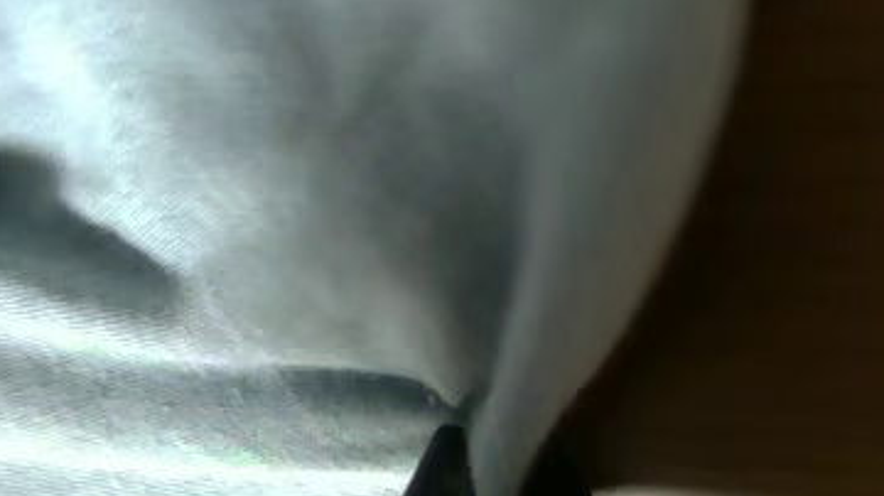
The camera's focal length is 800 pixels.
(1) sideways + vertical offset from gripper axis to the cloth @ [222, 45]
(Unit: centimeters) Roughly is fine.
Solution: Left: 3 cm; up: 5 cm.
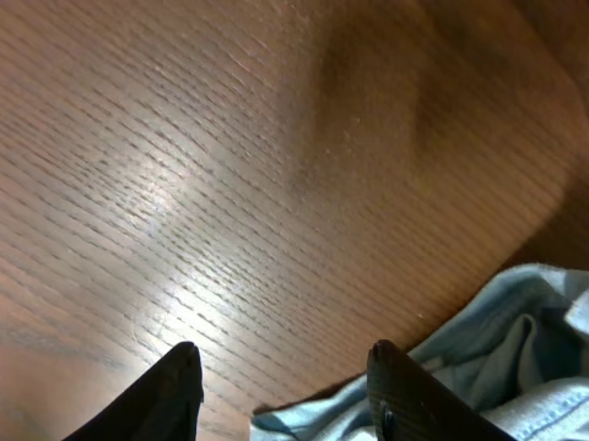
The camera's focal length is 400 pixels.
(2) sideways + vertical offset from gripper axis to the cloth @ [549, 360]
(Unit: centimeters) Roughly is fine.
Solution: Right: 11 cm; down: 5 cm.
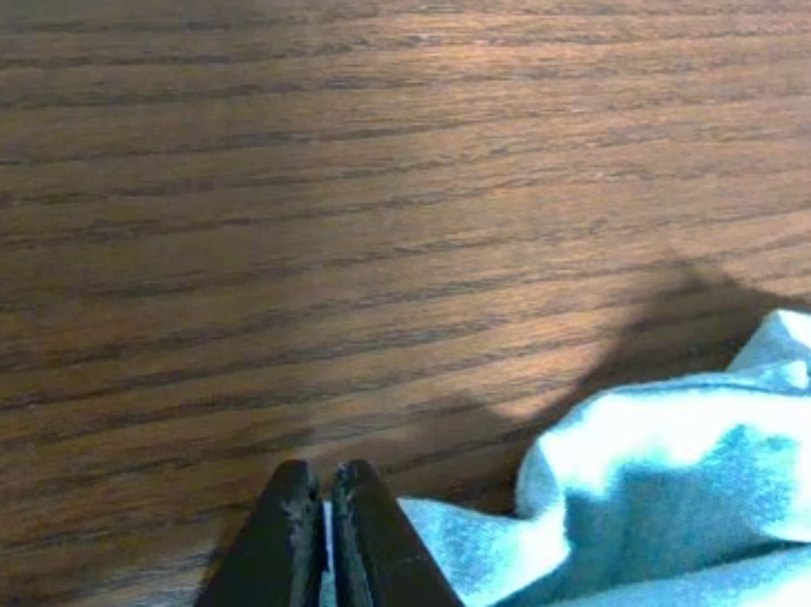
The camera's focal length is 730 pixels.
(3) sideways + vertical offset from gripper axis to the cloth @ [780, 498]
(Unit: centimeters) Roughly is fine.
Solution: Right: 8 cm; down: 2 cm.
